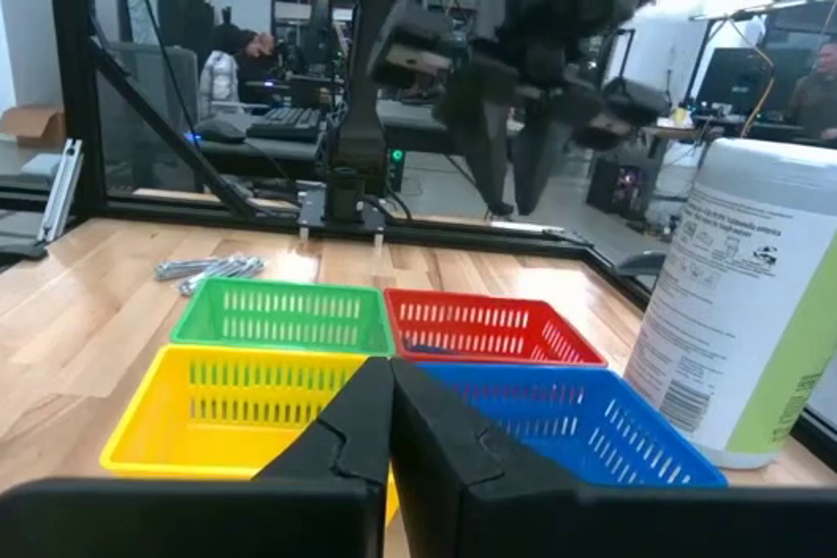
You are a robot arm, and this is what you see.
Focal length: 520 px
[request] Imagine wiping the image blank with a sideways stroke beginning at the right border. Does the yellow tray at pixel <227, 403> vanish ahead of the centre point?
A: yes
B: no
[reply] B
[request] Which way should the camera turn, left or right, for the blue tray at pixel <568, 409> to still be visible after whatever is at the centre of the current view has left the frame?
A: left
B: right
[reply] B
